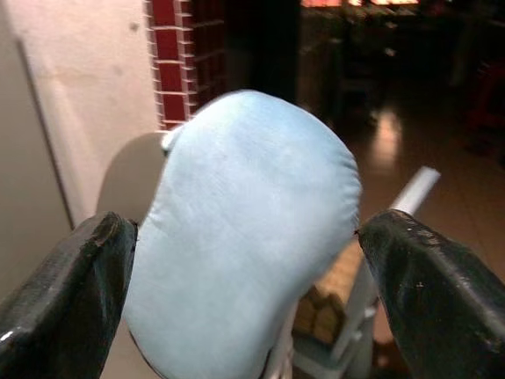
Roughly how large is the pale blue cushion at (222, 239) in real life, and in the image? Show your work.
Physical span: about 46.9 cm
Edges: (145, 358), (307, 111)
Apparent span = sqrt((307 - 145)^2 + (358 - 111)^2) = 295 px
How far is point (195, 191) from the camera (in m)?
0.542
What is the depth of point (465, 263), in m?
0.069
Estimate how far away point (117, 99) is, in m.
0.720
